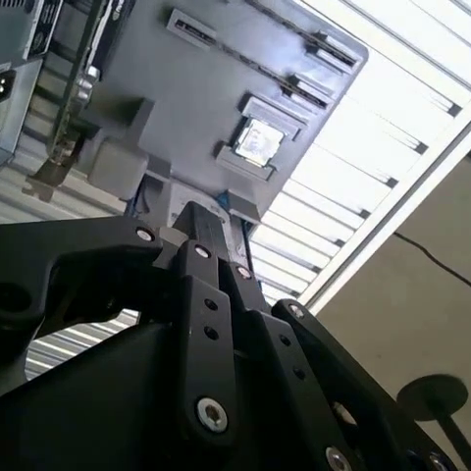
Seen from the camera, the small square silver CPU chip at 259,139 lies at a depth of 33.6 cm.
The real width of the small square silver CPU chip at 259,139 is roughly 3.6 cm.
